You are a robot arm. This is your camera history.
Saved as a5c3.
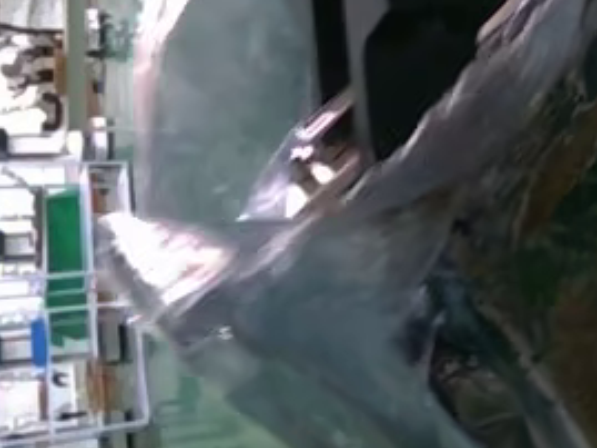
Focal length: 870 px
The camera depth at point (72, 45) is 4.7 m.
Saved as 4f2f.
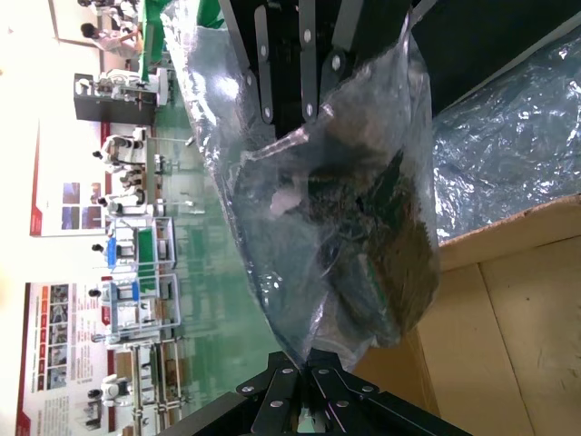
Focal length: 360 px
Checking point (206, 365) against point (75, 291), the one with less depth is point (206, 365).
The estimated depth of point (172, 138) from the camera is 6.1 m.
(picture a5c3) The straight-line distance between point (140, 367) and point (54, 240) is 1.1 m.
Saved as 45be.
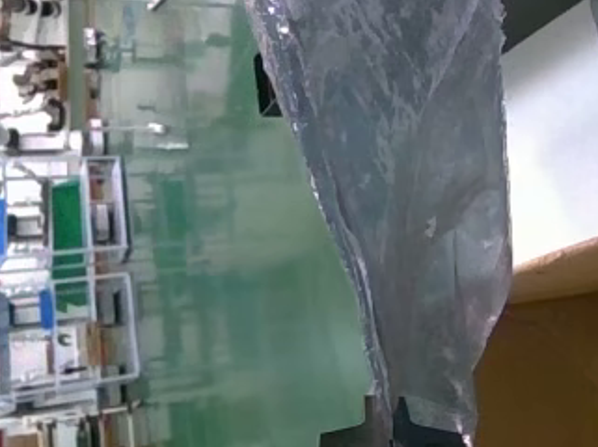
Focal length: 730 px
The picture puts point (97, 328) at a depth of 6.3 m.
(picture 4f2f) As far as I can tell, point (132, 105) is 6.6 m from the camera.
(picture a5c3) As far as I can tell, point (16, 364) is 6.4 m from the camera.
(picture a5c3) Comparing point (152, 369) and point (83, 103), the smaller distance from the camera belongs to point (83, 103).
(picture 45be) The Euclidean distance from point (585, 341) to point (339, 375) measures 2.4 m.
